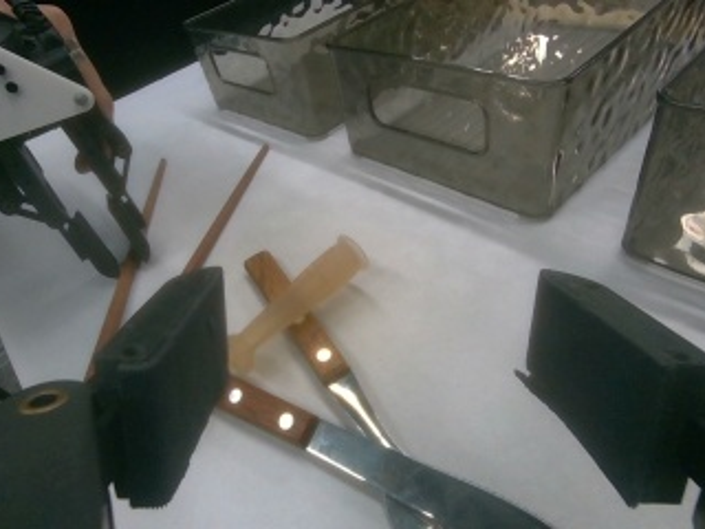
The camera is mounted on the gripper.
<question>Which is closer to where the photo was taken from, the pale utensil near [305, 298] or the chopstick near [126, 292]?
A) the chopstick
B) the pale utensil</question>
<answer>B)</answer>
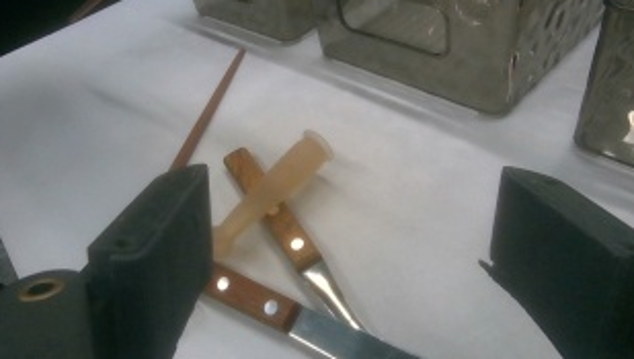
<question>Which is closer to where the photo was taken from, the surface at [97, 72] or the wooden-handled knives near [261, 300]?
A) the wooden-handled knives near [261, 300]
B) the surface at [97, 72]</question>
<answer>A)</answer>
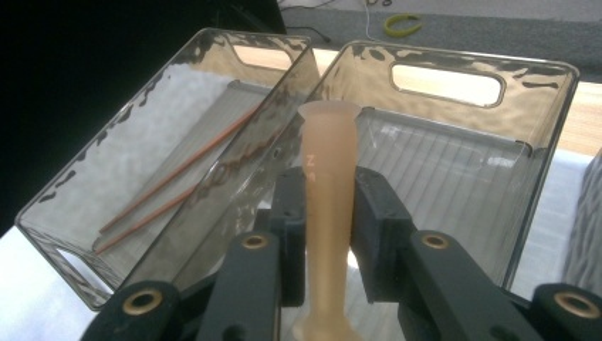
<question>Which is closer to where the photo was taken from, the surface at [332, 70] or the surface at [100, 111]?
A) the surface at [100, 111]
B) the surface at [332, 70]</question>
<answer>B)</answer>
